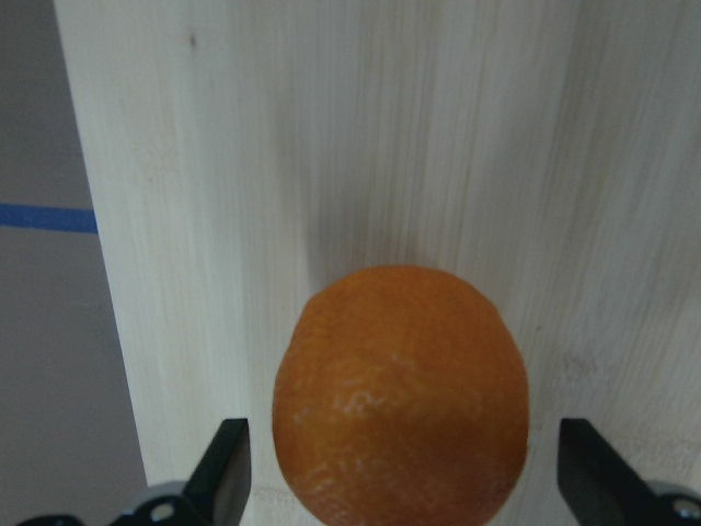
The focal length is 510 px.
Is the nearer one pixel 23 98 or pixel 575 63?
pixel 575 63

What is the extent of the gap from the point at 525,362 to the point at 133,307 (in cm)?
14.6

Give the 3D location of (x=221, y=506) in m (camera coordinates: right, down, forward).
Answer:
(-0.030, 0.055, 0.115)

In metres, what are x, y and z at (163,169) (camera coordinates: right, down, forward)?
(-0.062, -0.031, 0.167)

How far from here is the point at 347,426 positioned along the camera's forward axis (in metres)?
0.12

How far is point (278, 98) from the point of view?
0.494 feet

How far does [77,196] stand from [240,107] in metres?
0.08

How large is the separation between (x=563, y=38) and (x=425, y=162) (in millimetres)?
48

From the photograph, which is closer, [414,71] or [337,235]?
[414,71]

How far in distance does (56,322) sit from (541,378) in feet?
0.64

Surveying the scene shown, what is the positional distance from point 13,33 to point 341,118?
0.11 m

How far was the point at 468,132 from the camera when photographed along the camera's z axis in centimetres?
14.6

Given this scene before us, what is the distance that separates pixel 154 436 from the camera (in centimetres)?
22.4

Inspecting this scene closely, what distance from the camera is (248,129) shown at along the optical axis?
0.513ft

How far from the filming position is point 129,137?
0.538 feet

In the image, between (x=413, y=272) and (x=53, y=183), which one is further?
(x=53, y=183)

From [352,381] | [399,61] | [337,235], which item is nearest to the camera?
[352,381]

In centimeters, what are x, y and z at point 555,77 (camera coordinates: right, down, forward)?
(5.5, -5.1, 13.7)

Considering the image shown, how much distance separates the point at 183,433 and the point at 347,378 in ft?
0.44

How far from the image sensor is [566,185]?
148 millimetres

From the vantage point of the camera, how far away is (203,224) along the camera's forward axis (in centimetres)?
17.3

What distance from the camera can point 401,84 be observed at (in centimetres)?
14.4

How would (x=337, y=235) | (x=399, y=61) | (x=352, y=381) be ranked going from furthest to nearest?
(x=337, y=235) > (x=399, y=61) > (x=352, y=381)
